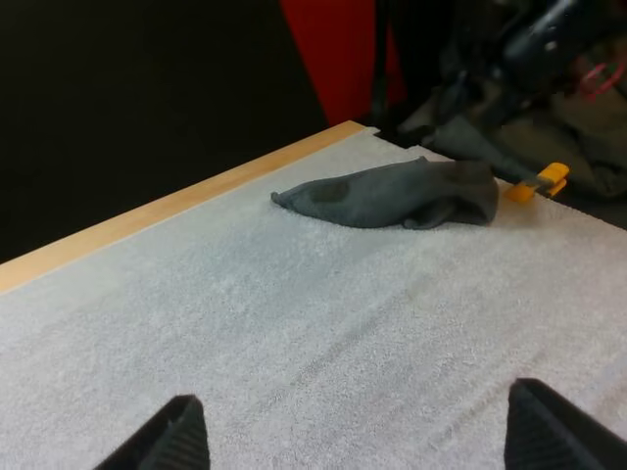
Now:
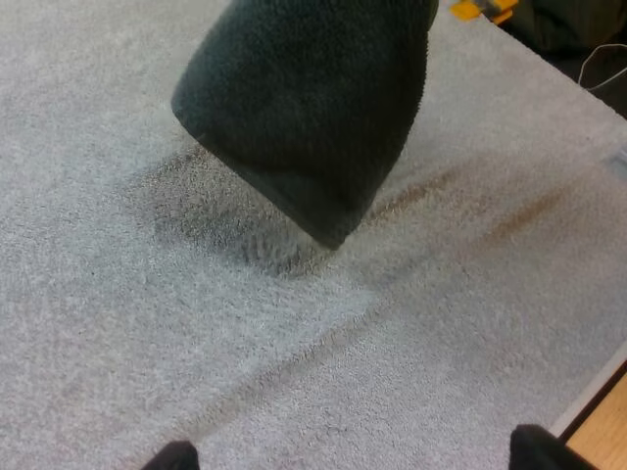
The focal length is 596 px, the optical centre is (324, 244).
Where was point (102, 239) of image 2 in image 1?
out of view
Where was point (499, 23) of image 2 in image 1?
[556, 194]
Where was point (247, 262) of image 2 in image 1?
out of view
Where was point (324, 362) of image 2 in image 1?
out of view
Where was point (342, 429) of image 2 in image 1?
out of view
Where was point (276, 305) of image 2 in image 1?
out of view
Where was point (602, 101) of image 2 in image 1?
out of view
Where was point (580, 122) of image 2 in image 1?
out of view
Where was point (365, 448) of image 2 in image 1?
out of view
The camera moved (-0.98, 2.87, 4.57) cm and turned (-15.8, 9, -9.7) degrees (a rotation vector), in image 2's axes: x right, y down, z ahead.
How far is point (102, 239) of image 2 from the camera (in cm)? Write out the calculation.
In image 1: out of view, so can't triangulate
Depth by eye ≈ 37.6 cm
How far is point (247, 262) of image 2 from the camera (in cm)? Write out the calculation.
In image 1: out of view, so can't triangulate
Depth by eye ≈ 38.8 cm
